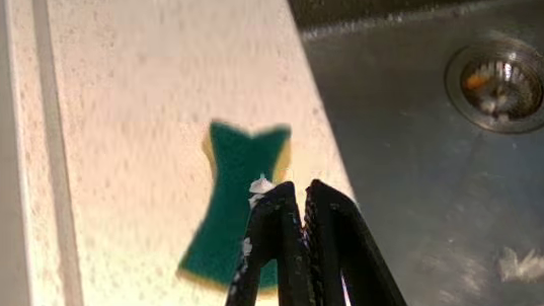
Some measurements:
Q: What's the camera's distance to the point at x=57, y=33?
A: 43.7cm
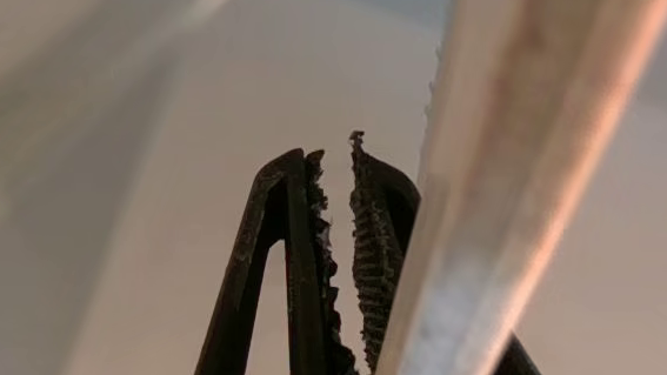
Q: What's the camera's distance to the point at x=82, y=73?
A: 42.8cm
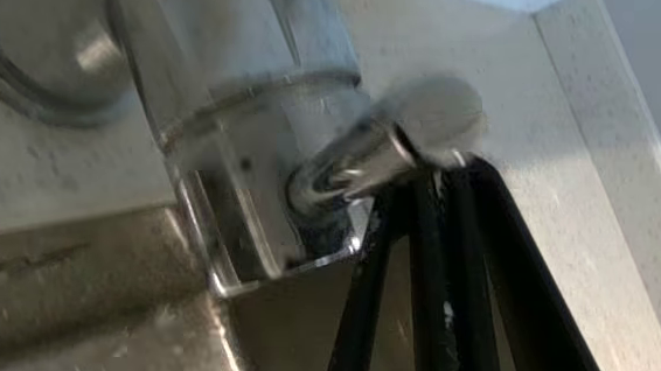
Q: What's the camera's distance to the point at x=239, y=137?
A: 15.9cm
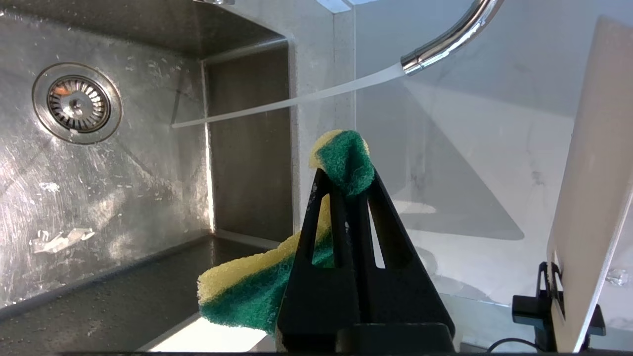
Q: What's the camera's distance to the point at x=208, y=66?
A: 65.8cm
